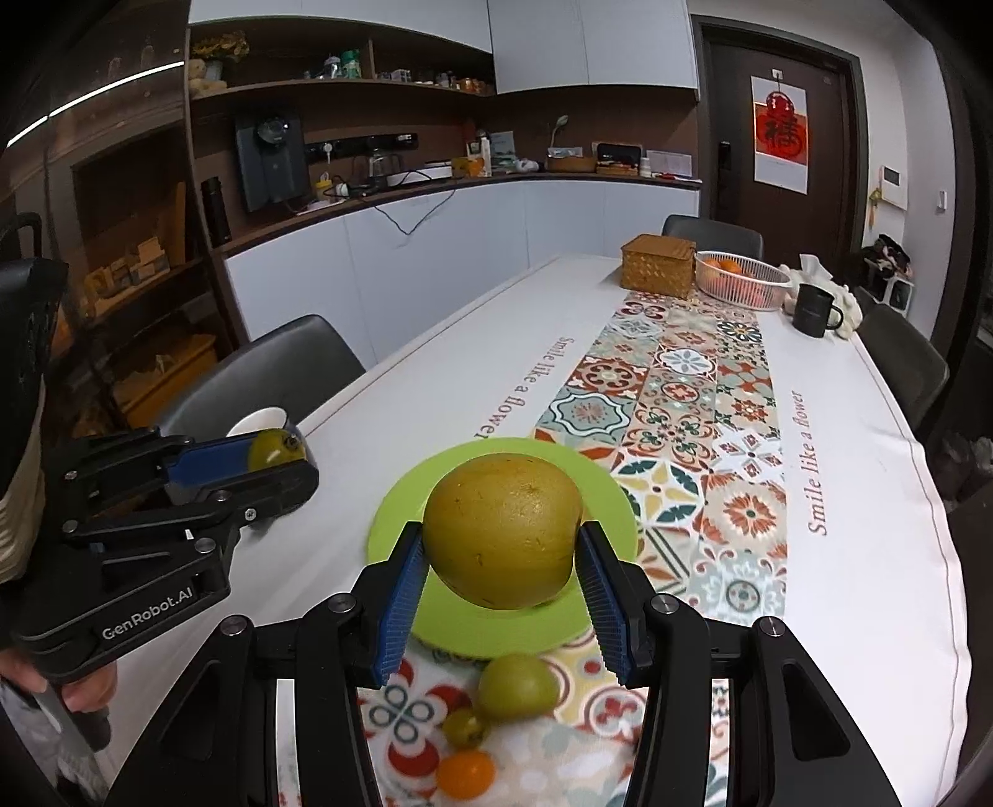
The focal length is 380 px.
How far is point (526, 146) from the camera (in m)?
1.77
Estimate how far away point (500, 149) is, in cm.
184.5
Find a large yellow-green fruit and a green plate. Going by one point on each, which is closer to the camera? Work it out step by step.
Large yellow-green fruit: pixel (501, 522), depth ≈ 9.5 cm
Green plate: pixel (450, 623), depth ≈ 23.8 cm
Comparison: 9.5 < 23.8
Closer: large yellow-green fruit
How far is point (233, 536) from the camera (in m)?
0.09
